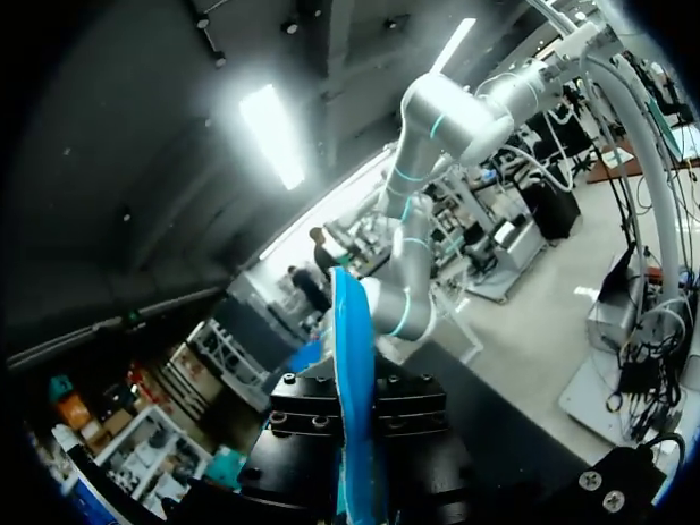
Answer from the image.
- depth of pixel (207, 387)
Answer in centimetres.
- ~305.0 centimetres
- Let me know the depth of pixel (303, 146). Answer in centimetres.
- ~331.9 centimetres
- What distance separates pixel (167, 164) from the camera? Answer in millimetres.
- ~1853 millimetres
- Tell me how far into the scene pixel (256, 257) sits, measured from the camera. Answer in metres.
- ~4.885 metres
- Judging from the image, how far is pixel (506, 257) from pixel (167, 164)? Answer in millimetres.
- ~3382 millimetres
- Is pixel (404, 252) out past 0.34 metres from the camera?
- yep
